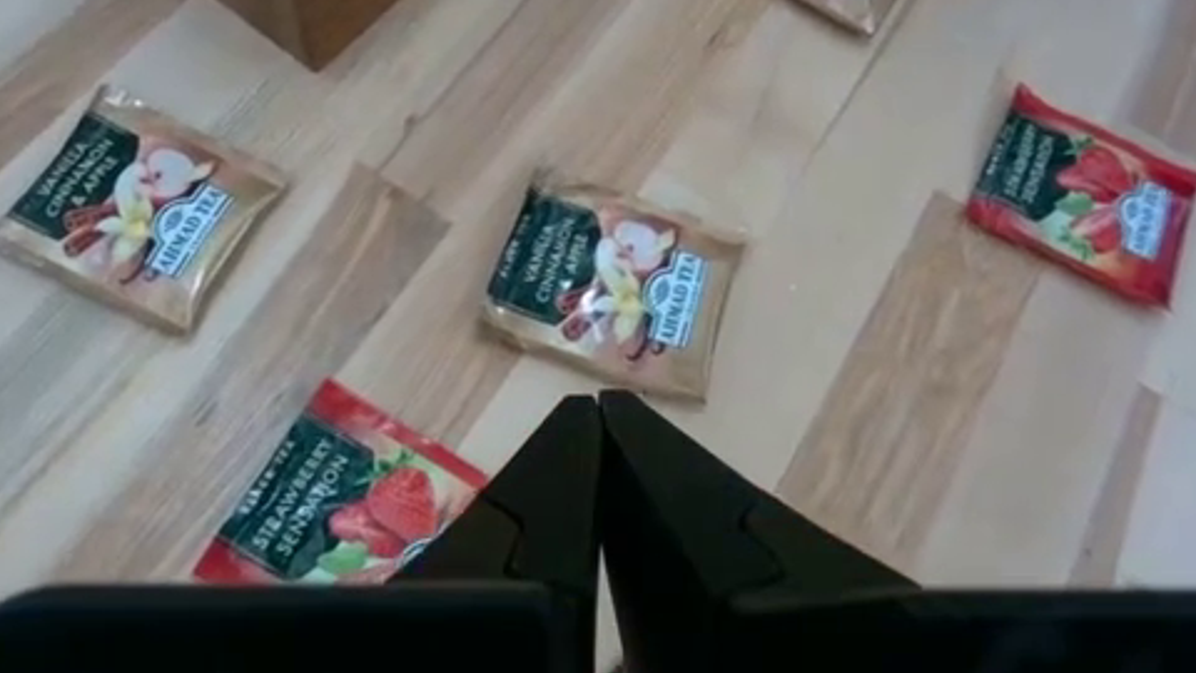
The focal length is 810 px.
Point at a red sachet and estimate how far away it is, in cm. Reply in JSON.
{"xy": [1080, 195], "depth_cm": 29.0}
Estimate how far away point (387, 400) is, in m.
0.25
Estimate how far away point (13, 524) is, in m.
0.23
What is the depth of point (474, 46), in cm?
29.6
